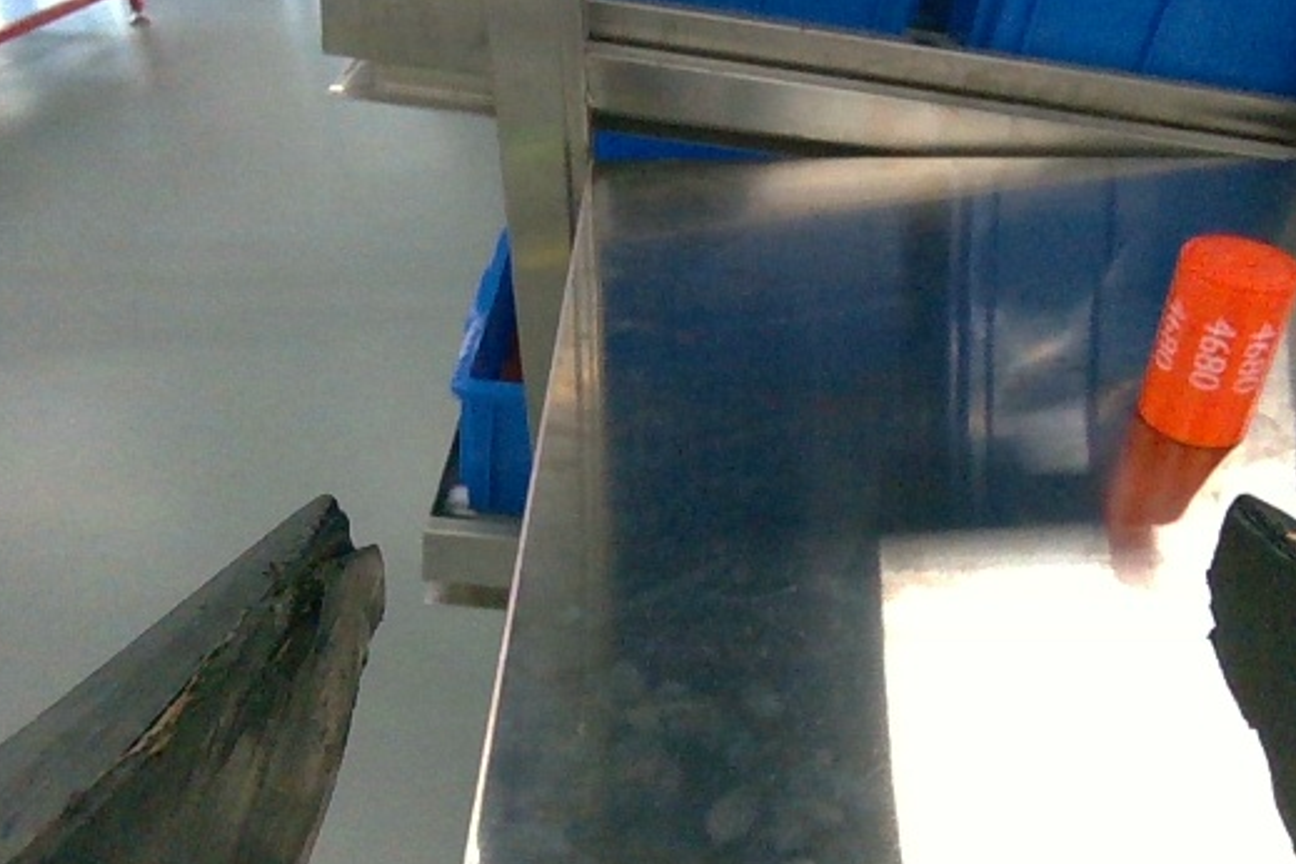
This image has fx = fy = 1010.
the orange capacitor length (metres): 0.091
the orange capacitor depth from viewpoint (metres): 0.409
